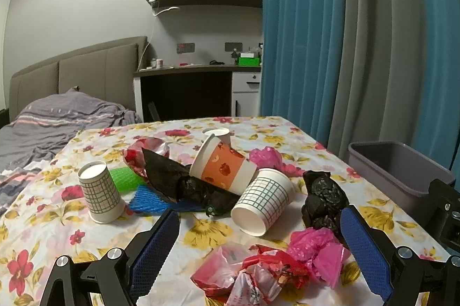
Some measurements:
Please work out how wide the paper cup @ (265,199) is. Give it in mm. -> About 57 millimetres.
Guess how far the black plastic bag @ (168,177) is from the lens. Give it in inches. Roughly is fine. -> 11 inches from the camera.
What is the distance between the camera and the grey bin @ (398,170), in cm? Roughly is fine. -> Its depth is about 53 centimetres.
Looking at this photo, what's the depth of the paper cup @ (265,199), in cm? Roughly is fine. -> 26 centimetres or so.
